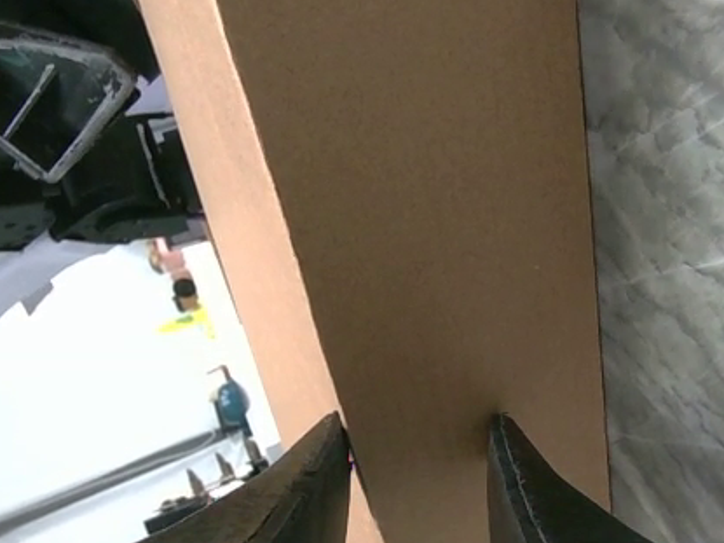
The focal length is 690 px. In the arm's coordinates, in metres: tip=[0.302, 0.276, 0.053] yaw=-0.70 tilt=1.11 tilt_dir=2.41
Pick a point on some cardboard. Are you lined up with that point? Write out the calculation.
Cardboard: at (374, 88)
Where the gripper would land if lowered vertically: (567, 370)
Gap right in the image ≈ -0.018 m
Gap up in the image ≈ 0.070 m
Image right, in the arm's axes = (cos(yaw), sin(yaw)) = (cos(-0.70), sin(-0.70)) = (0.765, -0.644)
Image up, in the arm's axes = (-sin(yaw), cos(yaw)) = (0.644, 0.765)
Move = gap right × image right + gap up × image up = -0.018 × (0.765, -0.644) + 0.070 × (0.644, 0.765) = (0.031, 0.065) m
Goal = tip + move = (0.302, 0.276) + (0.031, 0.065) = (0.333, 0.341) m
Length of the move = √(0.031² + 0.065²) = 0.072 m
Lined up (within 0.02 m)? 0.072 ≥ 0.02, so no
